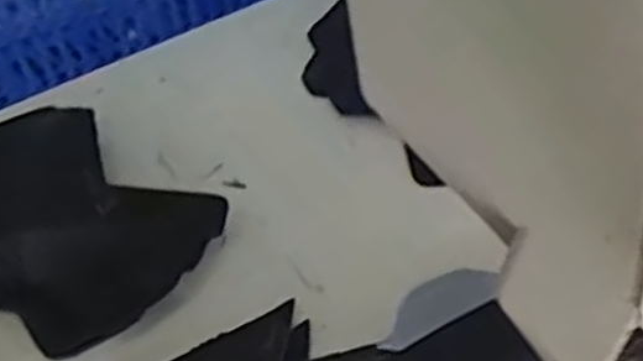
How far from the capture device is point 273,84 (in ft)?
2.205

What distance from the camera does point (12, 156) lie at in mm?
612

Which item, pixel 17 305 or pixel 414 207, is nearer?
pixel 17 305

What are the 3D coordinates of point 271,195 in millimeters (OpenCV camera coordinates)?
(-33, 10, 617)

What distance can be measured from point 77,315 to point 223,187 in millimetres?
140

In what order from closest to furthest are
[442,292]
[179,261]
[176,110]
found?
[442,292], [179,261], [176,110]

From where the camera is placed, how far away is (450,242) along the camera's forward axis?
57.5cm

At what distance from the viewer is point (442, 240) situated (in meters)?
0.579

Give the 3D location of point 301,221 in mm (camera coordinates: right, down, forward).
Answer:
(-13, 27, 609)

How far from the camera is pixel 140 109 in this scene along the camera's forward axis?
673 millimetres

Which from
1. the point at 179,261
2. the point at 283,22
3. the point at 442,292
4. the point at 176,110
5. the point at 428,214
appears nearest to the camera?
the point at 442,292

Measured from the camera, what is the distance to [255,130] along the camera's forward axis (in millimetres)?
647

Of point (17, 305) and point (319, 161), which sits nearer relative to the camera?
point (17, 305)

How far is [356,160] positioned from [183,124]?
125 mm

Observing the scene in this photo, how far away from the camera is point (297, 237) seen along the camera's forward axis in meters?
0.603

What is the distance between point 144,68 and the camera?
2.308 ft

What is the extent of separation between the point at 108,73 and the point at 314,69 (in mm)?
157

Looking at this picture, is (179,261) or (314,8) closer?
(179,261)

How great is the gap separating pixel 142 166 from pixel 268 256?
0.107 metres

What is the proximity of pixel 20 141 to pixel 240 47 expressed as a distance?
178 mm

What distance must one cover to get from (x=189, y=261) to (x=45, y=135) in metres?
0.161

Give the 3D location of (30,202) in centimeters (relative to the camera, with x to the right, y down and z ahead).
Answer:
(-18.2, 1.3, 57.7)

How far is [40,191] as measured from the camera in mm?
587
